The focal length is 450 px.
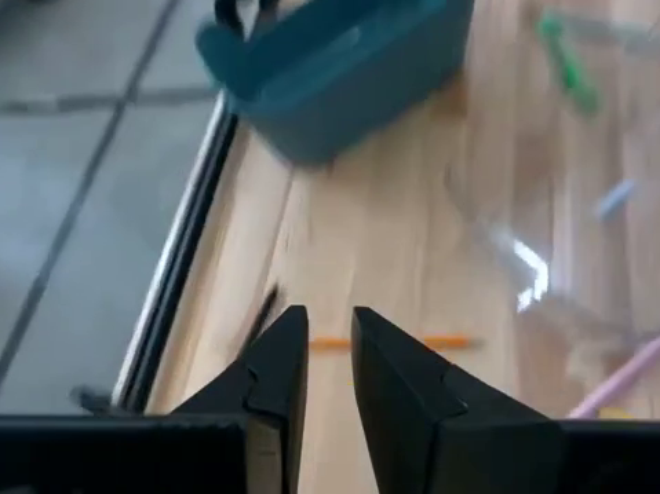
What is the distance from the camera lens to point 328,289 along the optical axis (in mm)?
433

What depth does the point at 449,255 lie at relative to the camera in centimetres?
41.7

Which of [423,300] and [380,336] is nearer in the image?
[380,336]

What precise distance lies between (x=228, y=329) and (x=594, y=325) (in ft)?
1.05

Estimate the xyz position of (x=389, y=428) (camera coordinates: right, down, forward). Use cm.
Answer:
(1.0, 3.2, 7.8)

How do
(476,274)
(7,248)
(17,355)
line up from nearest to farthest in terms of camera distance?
(476,274) < (17,355) < (7,248)

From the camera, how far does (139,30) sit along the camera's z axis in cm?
245.7

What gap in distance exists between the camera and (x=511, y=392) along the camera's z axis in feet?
1.16

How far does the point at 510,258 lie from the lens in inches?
15.81

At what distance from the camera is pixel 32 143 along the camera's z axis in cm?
228.3

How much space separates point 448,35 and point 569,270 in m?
0.24

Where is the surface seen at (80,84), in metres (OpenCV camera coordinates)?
(-1.401, -0.914, 2.396)

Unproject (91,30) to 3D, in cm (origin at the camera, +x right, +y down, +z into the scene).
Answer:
(-146.1, -132.8, 261.9)

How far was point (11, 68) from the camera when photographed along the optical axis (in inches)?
106.77

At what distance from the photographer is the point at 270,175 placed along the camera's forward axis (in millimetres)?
516

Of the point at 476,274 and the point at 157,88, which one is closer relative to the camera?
the point at 476,274

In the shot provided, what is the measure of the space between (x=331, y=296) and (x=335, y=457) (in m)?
0.14

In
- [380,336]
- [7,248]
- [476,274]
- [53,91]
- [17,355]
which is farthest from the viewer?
[53,91]

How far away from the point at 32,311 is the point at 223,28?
5.767 ft

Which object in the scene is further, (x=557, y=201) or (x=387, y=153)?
(x=387, y=153)

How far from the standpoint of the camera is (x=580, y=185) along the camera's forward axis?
1.358ft

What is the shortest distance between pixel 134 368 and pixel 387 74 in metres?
0.38

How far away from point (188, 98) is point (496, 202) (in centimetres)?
196.0
